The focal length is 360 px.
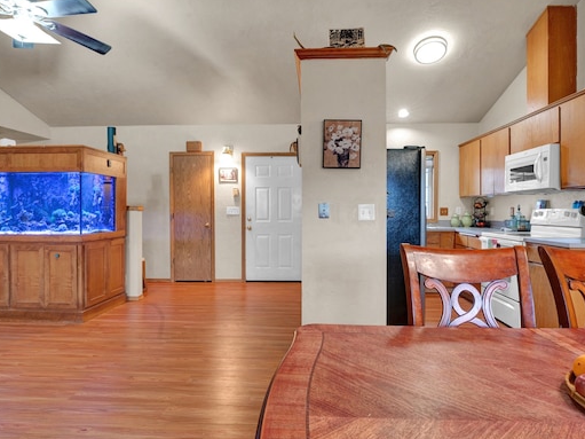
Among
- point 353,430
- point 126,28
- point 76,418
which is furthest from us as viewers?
point 126,28

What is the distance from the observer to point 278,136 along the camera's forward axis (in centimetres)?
551

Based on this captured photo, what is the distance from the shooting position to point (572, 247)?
8.44ft

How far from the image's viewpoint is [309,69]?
8.04 ft

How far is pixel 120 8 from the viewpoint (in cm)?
373

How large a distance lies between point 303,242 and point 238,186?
3252 millimetres

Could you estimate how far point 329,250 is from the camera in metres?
2.49

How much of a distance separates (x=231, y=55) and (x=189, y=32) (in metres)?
0.51

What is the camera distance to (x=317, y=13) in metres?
3.64

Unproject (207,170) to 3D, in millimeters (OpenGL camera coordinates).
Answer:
(-1285, 756, -5548)

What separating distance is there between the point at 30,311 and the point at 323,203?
3296 millimetres

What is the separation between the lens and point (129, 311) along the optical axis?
4101 millimetres

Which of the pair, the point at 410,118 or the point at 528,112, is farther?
the point at 410,118

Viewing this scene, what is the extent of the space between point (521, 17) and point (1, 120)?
635cm

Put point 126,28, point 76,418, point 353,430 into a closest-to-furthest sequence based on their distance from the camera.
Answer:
point 353,430 → point 76,418 → point 126,28

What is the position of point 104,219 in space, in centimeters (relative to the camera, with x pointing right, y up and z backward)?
(-213, 0, -419)

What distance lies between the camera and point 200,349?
3008mm

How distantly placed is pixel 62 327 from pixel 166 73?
3.10m

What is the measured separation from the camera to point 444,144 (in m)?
5.28

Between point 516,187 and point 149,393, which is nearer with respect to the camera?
point 149,393

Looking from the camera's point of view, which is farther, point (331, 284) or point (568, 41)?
point (568, 41)

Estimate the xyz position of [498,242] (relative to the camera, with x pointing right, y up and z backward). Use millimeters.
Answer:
(2046, -224, -3539)

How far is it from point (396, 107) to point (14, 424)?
4.90 m
